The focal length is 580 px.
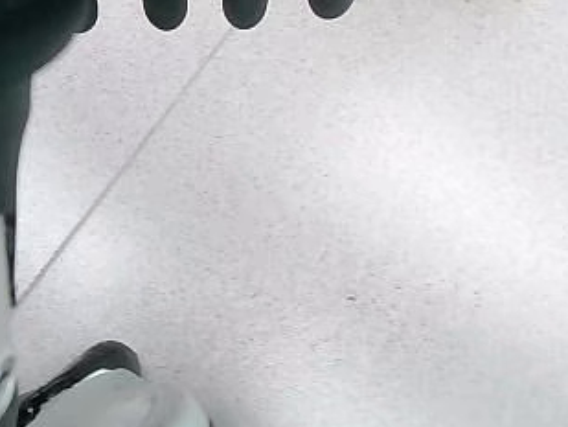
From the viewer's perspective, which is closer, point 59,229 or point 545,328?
point 59,229

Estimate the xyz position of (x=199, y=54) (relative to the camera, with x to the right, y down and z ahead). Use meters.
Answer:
(-0.076, -0.146, 0.519)

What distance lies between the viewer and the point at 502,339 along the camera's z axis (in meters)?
0.54

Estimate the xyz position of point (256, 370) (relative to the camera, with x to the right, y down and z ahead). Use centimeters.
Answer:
(-2.4, 12.8, 49.4)

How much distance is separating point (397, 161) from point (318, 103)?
8.6 centimetres

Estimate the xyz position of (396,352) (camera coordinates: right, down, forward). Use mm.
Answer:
(89, 113, 522)

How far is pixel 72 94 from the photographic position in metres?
0.49

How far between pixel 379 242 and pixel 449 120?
130mm

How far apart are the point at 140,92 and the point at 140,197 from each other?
0.318 feet

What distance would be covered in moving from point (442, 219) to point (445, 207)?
1.2 centimetres

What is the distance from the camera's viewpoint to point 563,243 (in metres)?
0.57

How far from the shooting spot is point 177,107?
508 mm

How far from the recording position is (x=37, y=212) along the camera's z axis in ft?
1.54

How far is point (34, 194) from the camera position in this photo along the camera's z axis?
1.546 feet

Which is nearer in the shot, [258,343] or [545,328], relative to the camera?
[258,343]

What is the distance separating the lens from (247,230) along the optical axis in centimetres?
50.7

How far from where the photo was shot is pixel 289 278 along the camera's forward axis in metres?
0.51

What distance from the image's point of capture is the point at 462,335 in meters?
0.54

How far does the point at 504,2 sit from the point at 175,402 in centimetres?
51.9

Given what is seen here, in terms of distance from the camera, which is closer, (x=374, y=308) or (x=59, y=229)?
(x=59, y=229)

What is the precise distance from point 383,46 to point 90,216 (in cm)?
31.0
